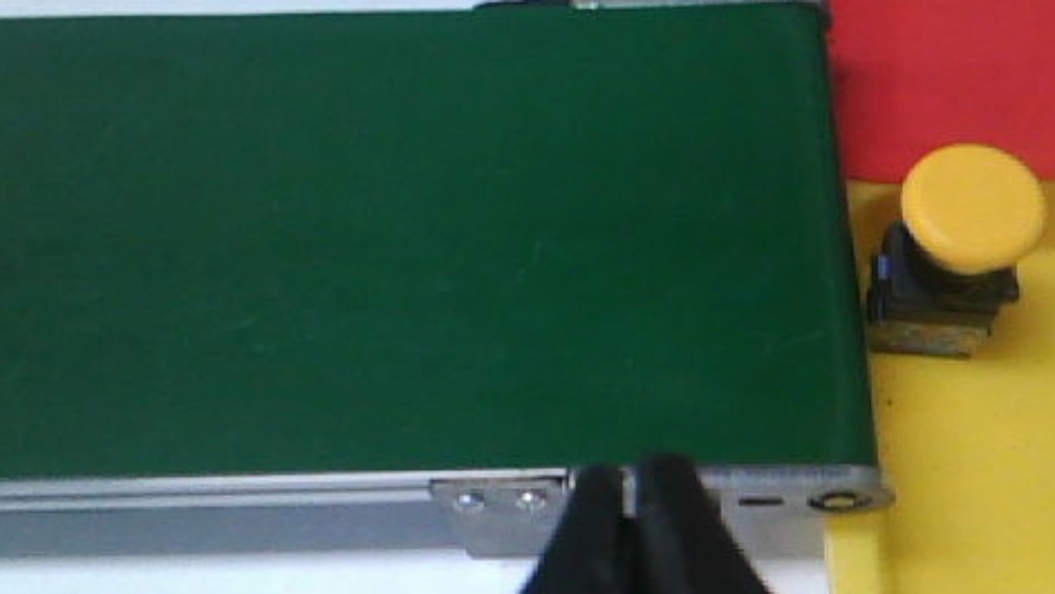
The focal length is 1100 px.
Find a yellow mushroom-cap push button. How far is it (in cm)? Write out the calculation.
Position in the image: (973, 205)
Endpoints: (887, 231), (1015, 278)
Apparent size = sqrt((1015 - 887)^2 + (278 - 231)^2) = 136 px
True size: about 3.8 cm
Depth = focal length * true size / apparent size = 1100 * 3.8 / 136 = 30.7 cm
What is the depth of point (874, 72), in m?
0.410
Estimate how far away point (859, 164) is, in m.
0.357
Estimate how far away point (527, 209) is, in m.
0.305
